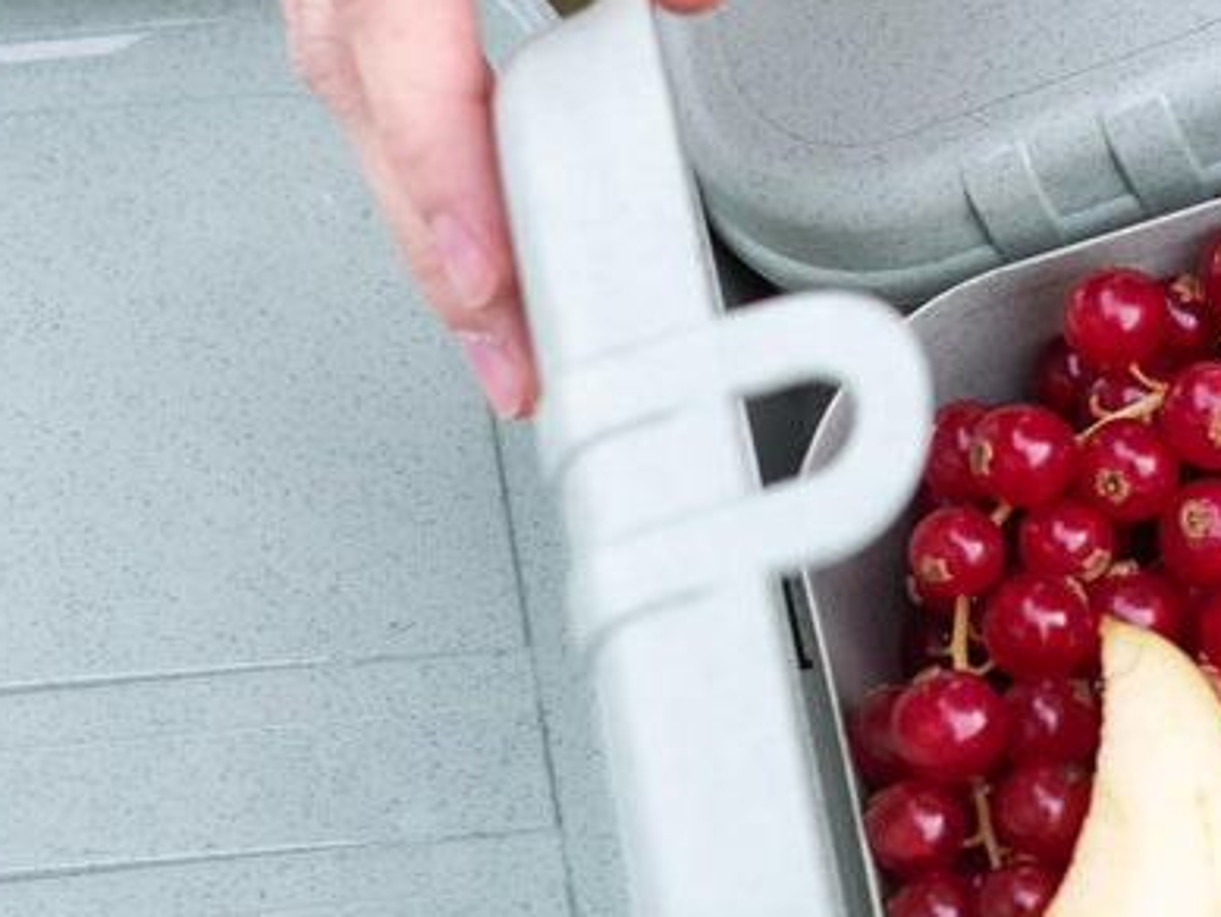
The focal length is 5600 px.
In this image, the depth of the plastic latch at (761,510) is roughly 23.7 inches.
In this image, the depth of the apple slice at (1125,915) is roughly 27.0 inches.
In this image, the depth of pixel (1131,180) is roughly 29.1 inches.
In this image, the depth of pixel (1200,309) is roughly 29.0 inches.
In this image, the depth of pixel (472,560) is roughly 30.2 inches.
In this image, the depth of pixel (641,591) is roughly 23.7 inches.
